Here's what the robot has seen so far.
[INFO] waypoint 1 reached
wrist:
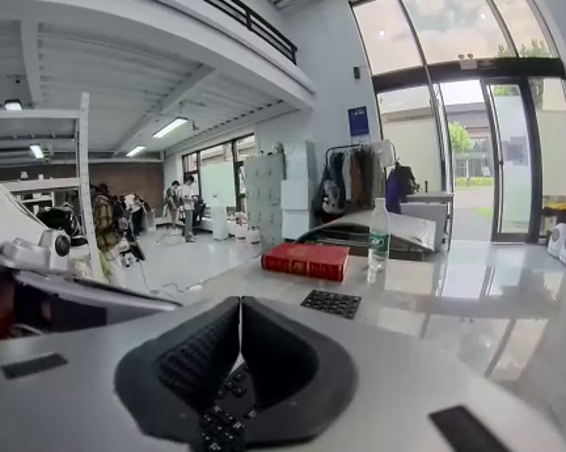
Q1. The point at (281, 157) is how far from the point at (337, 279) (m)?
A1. 3.05 m

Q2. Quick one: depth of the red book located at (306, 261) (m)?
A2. 0.63 m

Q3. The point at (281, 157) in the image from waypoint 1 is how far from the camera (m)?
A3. 3.33 m

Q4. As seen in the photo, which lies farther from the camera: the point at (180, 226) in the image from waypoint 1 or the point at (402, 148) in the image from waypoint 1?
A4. the point at (180, 226) in the image from waypoint 1

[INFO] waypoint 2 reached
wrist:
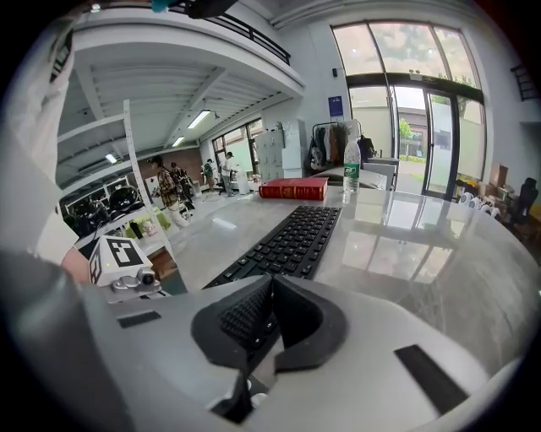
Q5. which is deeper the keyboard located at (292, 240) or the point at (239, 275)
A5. the keyboard located at (292, 240)

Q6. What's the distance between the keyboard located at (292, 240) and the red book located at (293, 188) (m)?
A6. 0.28 m

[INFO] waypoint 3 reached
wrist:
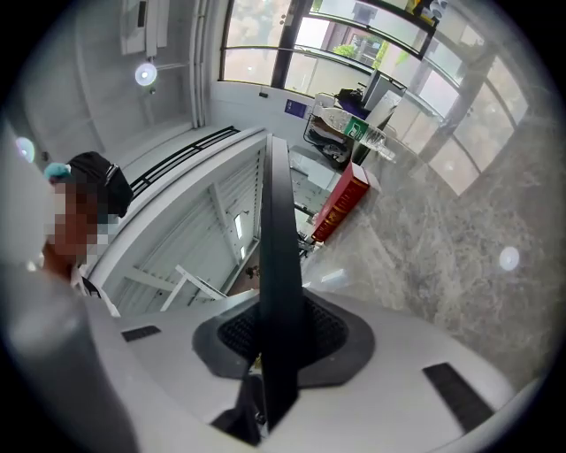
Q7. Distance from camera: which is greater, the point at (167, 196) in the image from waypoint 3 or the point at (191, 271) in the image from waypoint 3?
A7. the point at (191, 271) in the image from waypoint 3

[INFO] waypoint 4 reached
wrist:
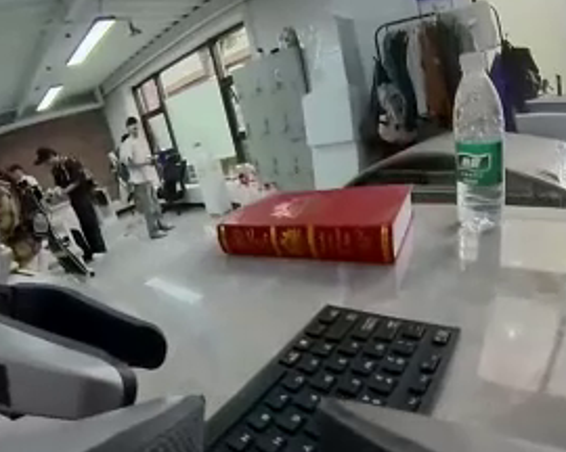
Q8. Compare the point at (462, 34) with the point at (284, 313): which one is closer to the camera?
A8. the point at (284, 313)

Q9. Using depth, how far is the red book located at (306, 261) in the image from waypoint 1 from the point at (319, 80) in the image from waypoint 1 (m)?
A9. 3.66 m

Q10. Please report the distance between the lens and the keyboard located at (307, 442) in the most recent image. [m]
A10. 0.17 m

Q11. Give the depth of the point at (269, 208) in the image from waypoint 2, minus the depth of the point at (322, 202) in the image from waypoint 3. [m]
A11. -2.92 m

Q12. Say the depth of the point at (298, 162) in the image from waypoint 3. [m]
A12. 2.97 m

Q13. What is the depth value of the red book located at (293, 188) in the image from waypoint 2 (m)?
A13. 0.48 m

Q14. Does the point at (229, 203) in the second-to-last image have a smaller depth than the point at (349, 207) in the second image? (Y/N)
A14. N

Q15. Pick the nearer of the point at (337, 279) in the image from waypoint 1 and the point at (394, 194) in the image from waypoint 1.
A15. the point at (337, 279) in the image from waypoint 1

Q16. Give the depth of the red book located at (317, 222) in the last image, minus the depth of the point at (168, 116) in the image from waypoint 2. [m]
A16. -1.90 m

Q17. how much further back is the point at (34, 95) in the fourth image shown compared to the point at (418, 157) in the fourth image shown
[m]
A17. 2.26 m

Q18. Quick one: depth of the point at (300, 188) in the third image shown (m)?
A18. 3.36 m

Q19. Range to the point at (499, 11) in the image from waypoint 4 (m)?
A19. 2.28 m

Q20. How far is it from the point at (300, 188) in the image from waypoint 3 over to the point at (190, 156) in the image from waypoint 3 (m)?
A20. 2.68 m

